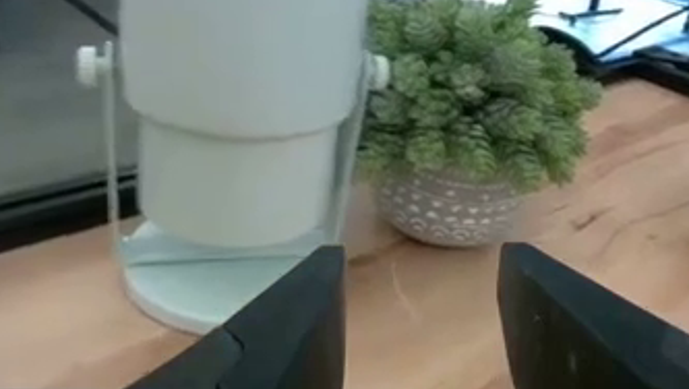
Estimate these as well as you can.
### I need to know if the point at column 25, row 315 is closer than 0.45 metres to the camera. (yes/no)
Yes

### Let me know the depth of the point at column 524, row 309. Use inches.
It's 3.7 inches away.

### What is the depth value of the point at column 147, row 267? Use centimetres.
32.5 centimetres from the camera.

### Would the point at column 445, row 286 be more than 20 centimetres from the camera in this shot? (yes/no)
Yes

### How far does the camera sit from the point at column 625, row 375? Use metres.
Somewhere near 0.067 metres.

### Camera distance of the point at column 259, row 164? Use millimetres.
Roughly 275 millimetres.

